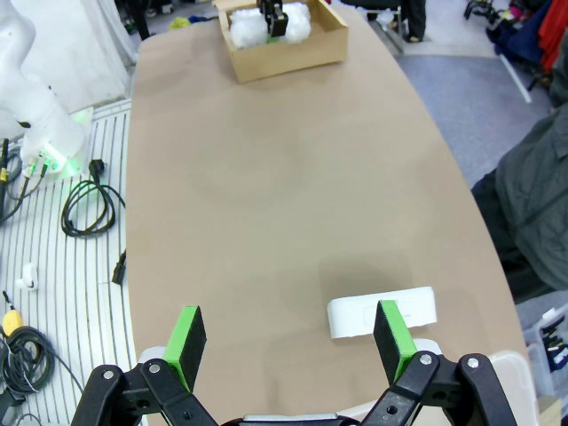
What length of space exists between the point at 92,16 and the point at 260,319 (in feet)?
5.862

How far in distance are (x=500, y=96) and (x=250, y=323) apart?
8.114 feet

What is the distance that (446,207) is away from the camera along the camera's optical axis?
50.2cm

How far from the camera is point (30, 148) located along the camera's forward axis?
0.631m

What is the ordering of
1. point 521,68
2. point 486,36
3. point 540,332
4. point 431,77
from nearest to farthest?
point 540,332 < point 431,77 < point 521,68 < point 486,36

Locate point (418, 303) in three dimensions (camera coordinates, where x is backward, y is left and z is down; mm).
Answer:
(-369, -166, 103)

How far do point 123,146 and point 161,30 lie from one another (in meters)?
1.987

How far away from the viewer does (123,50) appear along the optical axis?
5.732 ft

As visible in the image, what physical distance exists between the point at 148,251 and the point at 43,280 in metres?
0.371

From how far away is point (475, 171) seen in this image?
5.375ft

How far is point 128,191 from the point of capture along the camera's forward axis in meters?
0.527

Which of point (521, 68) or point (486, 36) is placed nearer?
point (521, 68)

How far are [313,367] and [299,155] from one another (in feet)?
1.115

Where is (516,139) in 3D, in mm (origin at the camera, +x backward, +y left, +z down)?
(-1752, -1567, -540)

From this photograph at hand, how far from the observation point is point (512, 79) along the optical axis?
2.028m

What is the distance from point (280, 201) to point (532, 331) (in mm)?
1487

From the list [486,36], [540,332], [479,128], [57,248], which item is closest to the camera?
[57,248]

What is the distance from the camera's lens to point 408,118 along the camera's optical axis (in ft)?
1.911

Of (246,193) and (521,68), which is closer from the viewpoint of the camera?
(246,193)

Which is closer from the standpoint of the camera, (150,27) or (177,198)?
(177,198)

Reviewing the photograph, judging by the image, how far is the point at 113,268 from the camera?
0.605 metres

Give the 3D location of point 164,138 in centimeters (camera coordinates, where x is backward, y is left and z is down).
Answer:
(-57.3, 22.5, -15.2)

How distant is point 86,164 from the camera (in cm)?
71.7
